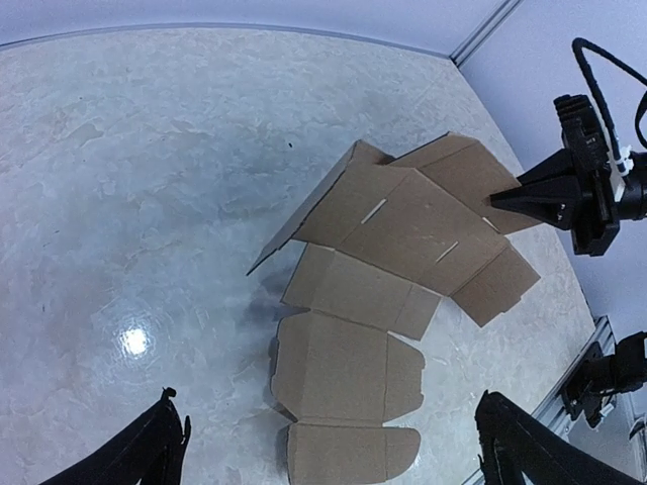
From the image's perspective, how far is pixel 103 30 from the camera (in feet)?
1.241

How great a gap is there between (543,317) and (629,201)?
362 mm

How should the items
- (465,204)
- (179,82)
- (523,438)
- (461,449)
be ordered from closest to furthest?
(523,438) < (465,204) < (461,449) < (179,82)

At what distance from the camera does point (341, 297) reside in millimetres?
339

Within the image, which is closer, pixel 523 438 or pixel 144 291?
pixel 523 438

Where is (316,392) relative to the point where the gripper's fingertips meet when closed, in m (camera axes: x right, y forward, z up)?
(-0.008, 0.208, -0.084)

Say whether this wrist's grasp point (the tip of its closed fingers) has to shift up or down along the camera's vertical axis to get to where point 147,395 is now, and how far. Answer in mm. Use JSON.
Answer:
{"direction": "down", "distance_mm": 75}

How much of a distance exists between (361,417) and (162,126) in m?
0.370

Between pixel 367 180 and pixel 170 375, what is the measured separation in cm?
22.5

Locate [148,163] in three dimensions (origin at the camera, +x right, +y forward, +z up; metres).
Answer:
(-0.184, 0.335, 0.083)

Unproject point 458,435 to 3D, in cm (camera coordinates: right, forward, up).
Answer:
(15.6, 35.5, -22.5)

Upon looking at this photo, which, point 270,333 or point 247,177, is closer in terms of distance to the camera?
point 270,333

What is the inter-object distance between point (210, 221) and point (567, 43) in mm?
798

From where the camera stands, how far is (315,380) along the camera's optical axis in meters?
0.307

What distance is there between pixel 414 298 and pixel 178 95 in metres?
0.364

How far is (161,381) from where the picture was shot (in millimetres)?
261

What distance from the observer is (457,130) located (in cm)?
61.4

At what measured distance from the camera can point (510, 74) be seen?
2.356 ft

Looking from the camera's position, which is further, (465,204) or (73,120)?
(73,120)

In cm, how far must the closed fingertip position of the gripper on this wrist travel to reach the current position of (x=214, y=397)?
22.0

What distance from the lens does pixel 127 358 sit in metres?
0.257

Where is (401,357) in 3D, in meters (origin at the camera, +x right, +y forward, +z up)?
(0.081, 0.358, -0.120)

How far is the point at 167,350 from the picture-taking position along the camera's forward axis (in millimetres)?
275

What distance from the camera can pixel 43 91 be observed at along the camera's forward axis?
30.5cm

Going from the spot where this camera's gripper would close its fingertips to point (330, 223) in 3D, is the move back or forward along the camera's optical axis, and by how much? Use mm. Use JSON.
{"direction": "forward", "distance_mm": 192}

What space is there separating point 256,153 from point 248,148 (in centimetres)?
1.1

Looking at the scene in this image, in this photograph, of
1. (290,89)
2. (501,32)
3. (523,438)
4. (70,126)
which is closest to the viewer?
(523,438)
